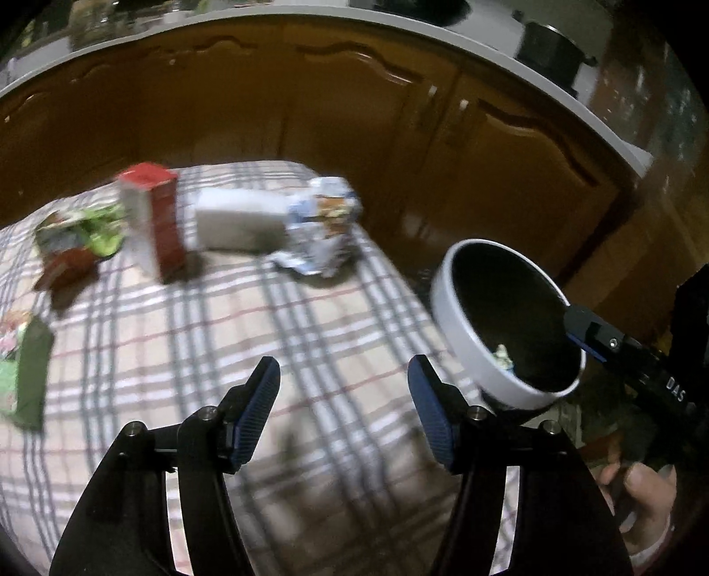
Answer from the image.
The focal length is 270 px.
The surface at (446, 315) has a depth from the camera of 9 inches.
From the lens, the plaid-clothed table at (275, 337) is about 7 inches away.
Of the two, the surface at (419, 448) and the surface at (468, 391), the farther is the surface at (468, 391).
The offset in depth of the crumpled wrapper at (321, 231) relative to the red box at (153, 217) is 2 inches.
The white block at (239, 219) sits 8 inches from the camera.
The camera sees the white-rimmed trash bin at (461, 319) at a depth of 8 inches.
The distance from the crumpled wrapper at (321, 231) to the white-rimmed trash bin at (461, 319) is 5 inches.
